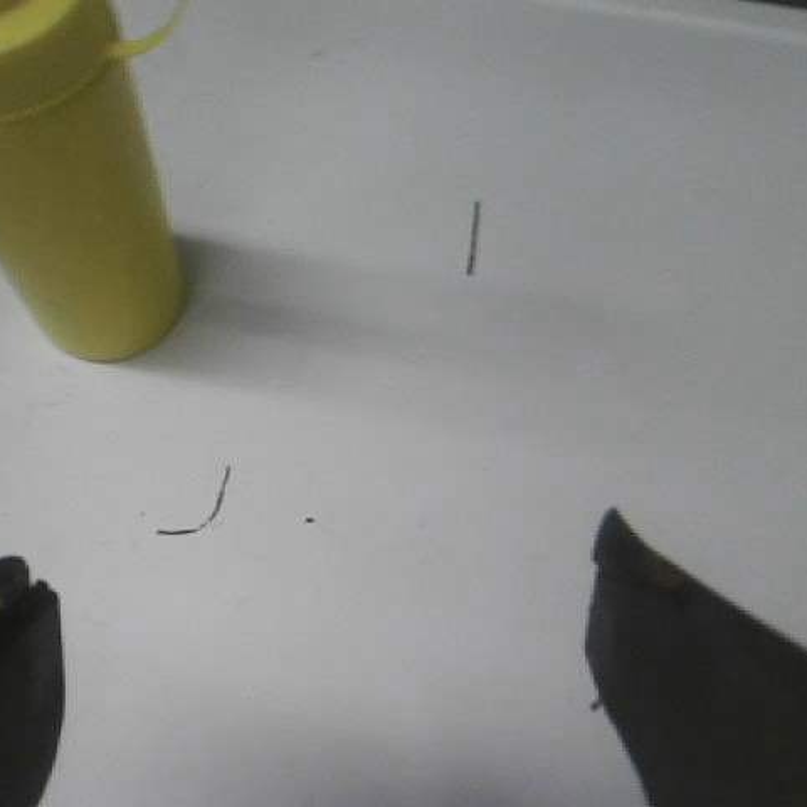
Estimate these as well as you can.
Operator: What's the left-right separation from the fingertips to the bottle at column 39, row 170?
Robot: 7.3 cm to the left
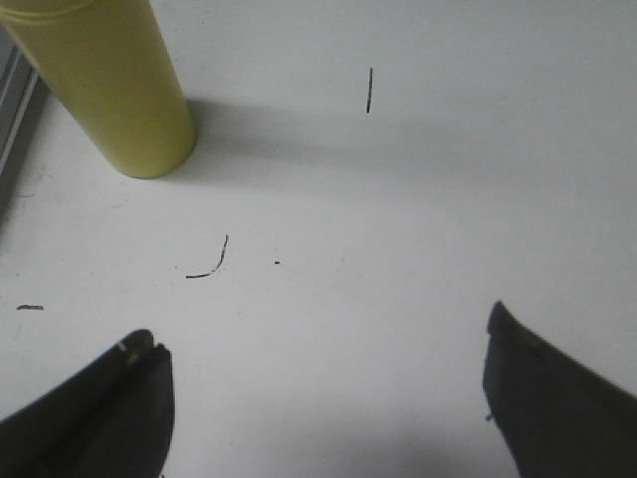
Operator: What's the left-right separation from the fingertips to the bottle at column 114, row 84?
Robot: 10.1 cm to the left
